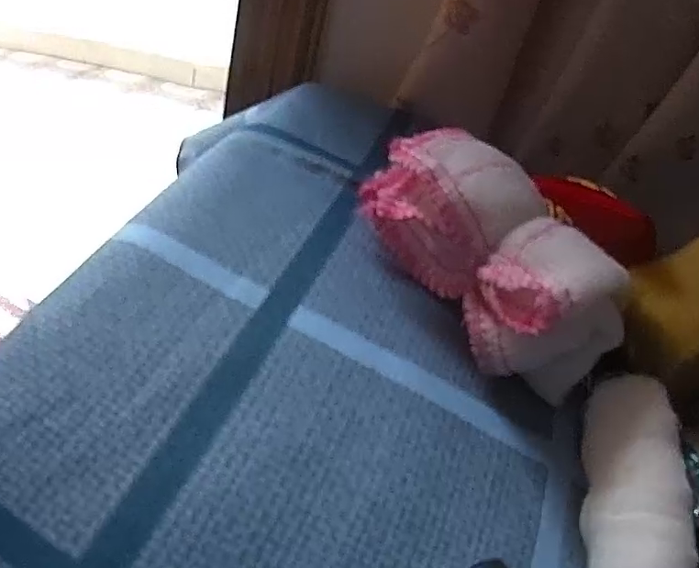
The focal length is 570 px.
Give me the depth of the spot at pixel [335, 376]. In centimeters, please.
Estimated at 15.7 cm.
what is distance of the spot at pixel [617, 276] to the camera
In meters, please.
Looks like 0.163 m.
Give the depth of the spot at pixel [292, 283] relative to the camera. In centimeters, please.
I'd say 18.0 cm.
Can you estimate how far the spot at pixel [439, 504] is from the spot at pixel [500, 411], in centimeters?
Somewhere around 4.3 cm.
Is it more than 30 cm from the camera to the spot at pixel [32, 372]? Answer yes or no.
No.
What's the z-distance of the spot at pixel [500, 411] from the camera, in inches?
I'd say 6.6 in.
